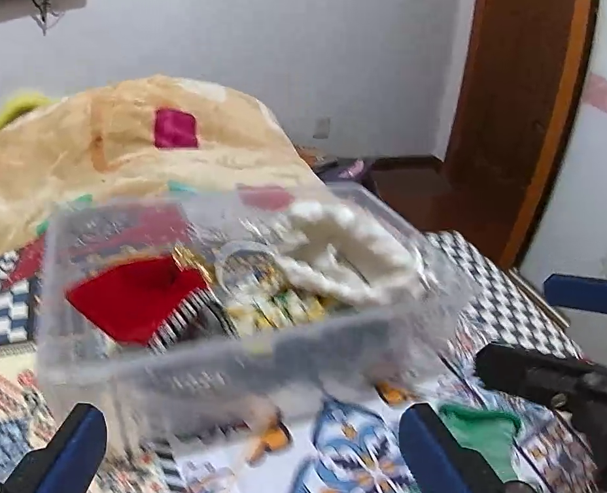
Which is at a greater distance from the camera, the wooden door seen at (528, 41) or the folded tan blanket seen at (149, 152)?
The wooden door.

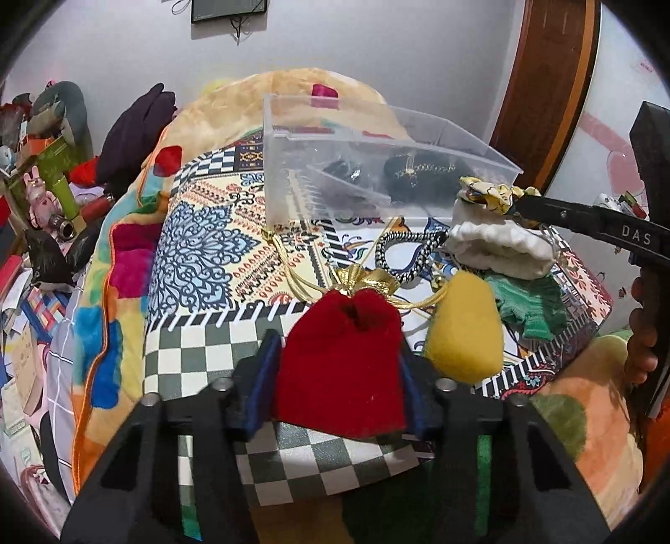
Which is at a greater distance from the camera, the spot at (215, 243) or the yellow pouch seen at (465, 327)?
The spot at (215, 243).

